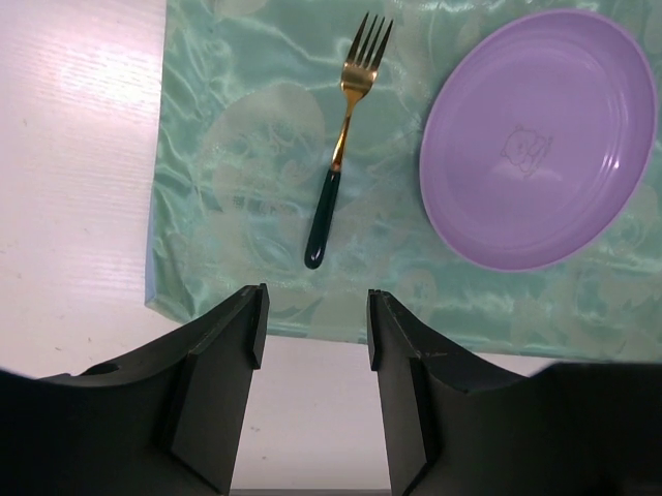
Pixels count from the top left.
Operator: Along the viewing direction, how far away is pixel column 442, row 34? Use millimeters. Digits only.
Robot: 286
Operator: Give the depth of the dark green handle at column 325, row 212 relative to the camera. Use millimeters. Digits only.
Robot: 320
Operator: Which has the larger depth value, pixel column 626, row 58 or pixel column 643, row 188?
Robot: pixel column 643, row 188
Operator: Report the depth value at pixel column 269, row 404. Use millimeters. Digits only.
Robot: 392
Operator: what is distance of pixel column 456, row 227 to the camera
Use millimeters. Digits only.
Robot: 346
Operator: Checking: how far is pixel column 591, row 50 from my camera right now? Use millimeters. Digits only.
Robot: 303
Operator: How far back from the lens is pixel column 123, row 337? Use millimeters. Digits only.
Robot: 341
Operator: Using depth, how far is pixel column 123, row 337 from pixel column 442, row 34? Use millimeters. Digits only.
Robot: 345
